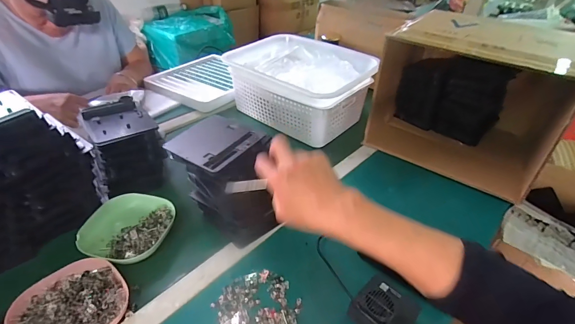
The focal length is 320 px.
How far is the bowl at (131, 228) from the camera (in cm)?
56.9
